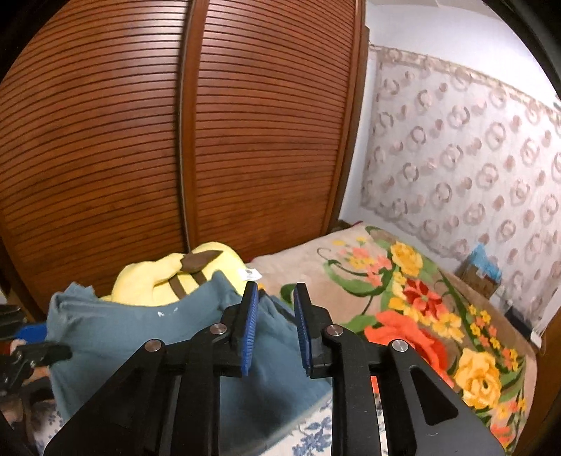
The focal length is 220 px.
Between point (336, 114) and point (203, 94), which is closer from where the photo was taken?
point (203, 94)

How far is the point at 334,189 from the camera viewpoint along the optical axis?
100.8cm

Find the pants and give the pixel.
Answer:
(147, 336)

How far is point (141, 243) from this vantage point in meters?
0.593

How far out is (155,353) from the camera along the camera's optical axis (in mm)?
63

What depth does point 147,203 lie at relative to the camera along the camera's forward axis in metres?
0.554

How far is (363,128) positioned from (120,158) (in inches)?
72.81

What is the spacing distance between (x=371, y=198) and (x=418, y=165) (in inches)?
21.94

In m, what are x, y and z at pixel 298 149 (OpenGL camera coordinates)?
(0.087, 0.307, -0.762)

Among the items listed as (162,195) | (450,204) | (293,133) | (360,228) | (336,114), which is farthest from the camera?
(450,204)

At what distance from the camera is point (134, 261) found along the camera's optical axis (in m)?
0.598

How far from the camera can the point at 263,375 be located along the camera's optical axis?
0.137 meters

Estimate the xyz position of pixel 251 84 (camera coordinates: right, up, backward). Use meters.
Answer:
(-0.068, 0.438, -0.530)

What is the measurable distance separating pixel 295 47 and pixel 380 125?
4.350ft

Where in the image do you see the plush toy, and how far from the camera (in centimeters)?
(168, 276), 43.5 centimeters

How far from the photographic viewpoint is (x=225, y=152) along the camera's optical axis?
0.597 meters

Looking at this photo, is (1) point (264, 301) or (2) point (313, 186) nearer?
(1) point (264, 301)

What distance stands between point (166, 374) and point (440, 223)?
1.849 metres

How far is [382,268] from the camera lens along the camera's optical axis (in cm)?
85.4
